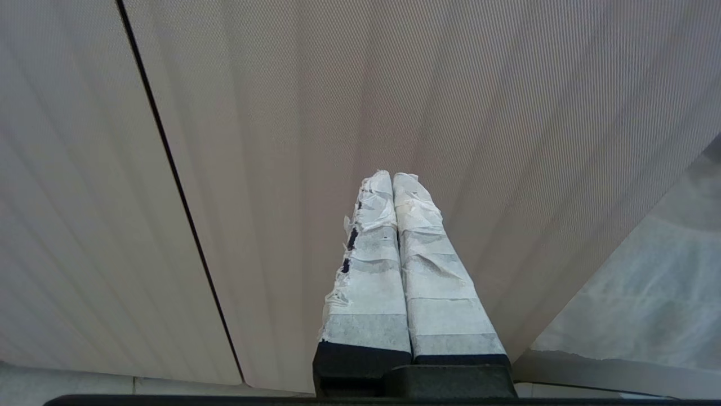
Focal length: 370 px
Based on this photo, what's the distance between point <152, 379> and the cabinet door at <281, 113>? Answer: 0.62 meters.
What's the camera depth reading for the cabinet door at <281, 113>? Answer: 0.24 meters.
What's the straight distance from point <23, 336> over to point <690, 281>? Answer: 0.86 meters.
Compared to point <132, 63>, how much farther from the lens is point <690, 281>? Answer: 0.14 meters.
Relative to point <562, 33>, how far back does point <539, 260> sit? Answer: 0.14 meters.
